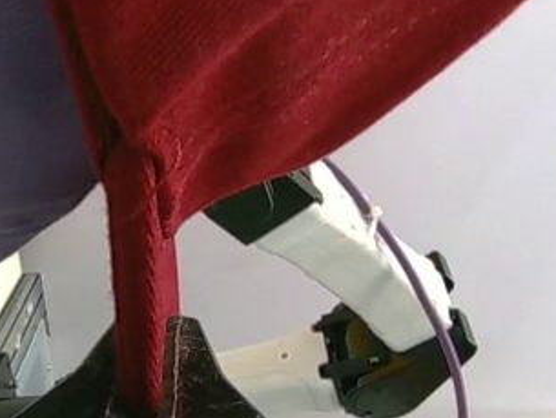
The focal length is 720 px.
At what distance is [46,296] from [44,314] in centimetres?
2.5

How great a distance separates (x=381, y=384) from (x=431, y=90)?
1.413ft

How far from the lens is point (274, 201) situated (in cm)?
44.6

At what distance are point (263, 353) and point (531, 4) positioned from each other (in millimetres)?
532

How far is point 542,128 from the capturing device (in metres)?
0.925

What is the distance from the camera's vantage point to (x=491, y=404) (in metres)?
1.053

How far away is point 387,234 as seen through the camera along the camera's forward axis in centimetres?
53.0

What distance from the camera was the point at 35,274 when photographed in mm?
910

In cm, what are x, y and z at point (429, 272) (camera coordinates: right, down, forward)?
(11.5, 5.0, 57.1)

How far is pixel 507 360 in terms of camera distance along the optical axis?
1.029m

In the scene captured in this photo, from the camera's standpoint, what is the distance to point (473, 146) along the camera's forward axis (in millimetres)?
924

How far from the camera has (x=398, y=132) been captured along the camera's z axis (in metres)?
0.908

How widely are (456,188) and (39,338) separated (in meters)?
0.569

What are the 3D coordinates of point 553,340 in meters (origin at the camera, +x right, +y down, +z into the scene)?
(0.374, 0.182, 1.026)

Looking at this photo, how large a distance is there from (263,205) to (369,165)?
19.40 inches

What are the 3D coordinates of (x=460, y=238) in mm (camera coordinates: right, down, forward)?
(232, 39, 961)

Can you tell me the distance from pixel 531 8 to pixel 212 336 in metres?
0.563

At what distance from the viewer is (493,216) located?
0.956 m
